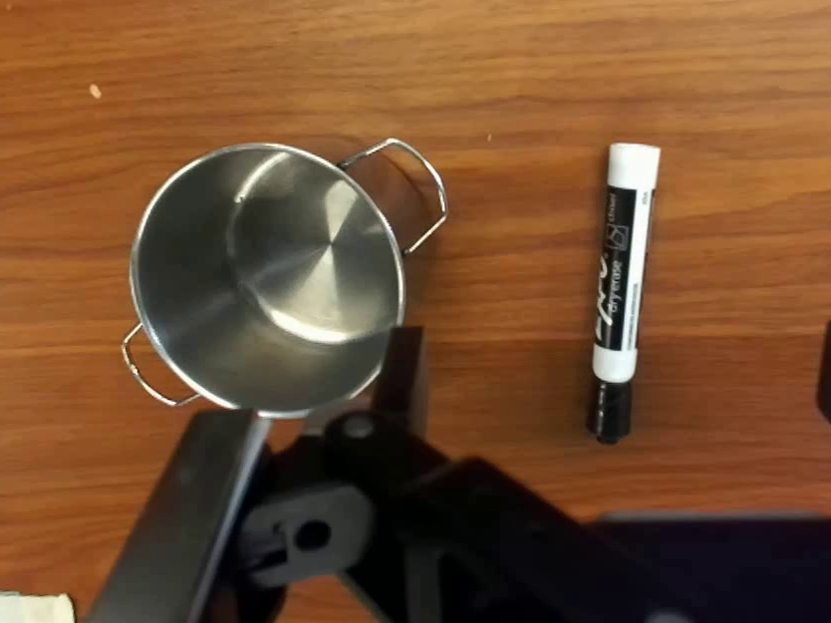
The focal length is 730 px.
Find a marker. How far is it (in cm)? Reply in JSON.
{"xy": [635, 157], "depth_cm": 27.4}
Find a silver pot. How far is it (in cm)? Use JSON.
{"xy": [267, 277], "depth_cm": 31.9}
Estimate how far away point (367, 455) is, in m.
0.106
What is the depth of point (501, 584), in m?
0.079
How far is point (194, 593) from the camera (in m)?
0.080
